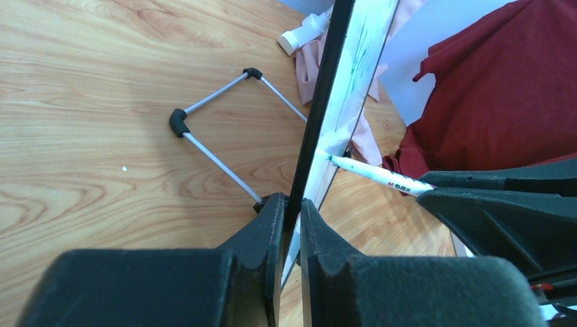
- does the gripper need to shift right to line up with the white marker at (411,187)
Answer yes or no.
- Yes.
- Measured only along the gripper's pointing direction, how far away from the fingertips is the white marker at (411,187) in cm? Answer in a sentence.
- Ignoring sideways offset, the white marker at (411,187) is ahead of the fingertips along the tool axis by 2.9 centimeters.
